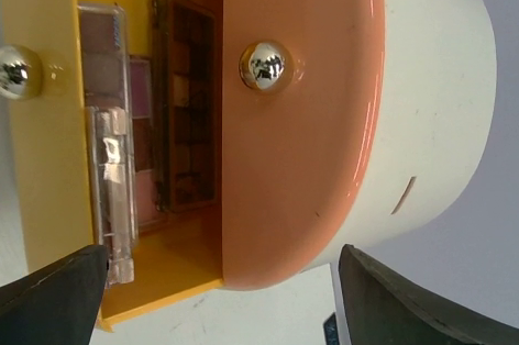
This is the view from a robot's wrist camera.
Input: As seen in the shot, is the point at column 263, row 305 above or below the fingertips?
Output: In the shot, the point at column 263, row 305 is below the fingertips.
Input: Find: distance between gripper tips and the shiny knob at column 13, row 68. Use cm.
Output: It measures 11.7 centimetres.
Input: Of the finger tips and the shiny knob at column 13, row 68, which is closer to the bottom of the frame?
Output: The finger tips are nearer the bottom of the frame than the shiny knob at column 13, row 68.
